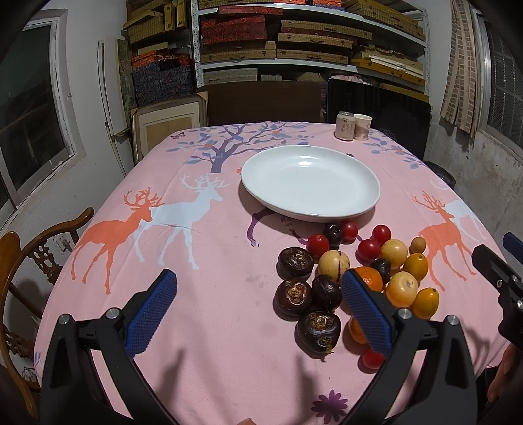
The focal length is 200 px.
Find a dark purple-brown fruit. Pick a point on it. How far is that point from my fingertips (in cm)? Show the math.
Where the fingertips would meet: pixel (258, 267), depth ≈ 13.1 cm
Dark purple-brown fruit: pixel (295, 262), depth ≈ 22.3 cm
Forward = object depth - fingertip depth = 22.3 - 13.1 = 9.2 cm
Right of the fingertips ≈ 4.2 cm
Down from the fingertips ≈ 1.8 cm
Distance = √(forward² + right² + down²) = √(9.2² + 4.2² + 1.8²) = 10.3 cm
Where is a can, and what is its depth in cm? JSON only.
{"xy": [345, 121], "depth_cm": 55.2}
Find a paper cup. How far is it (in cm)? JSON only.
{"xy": [362, 126], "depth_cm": 56.4}
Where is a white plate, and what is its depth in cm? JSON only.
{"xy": [309, 183], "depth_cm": 37.4}
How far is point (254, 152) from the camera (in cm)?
50.5
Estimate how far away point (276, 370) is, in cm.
14.5
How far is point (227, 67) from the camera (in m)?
1.173
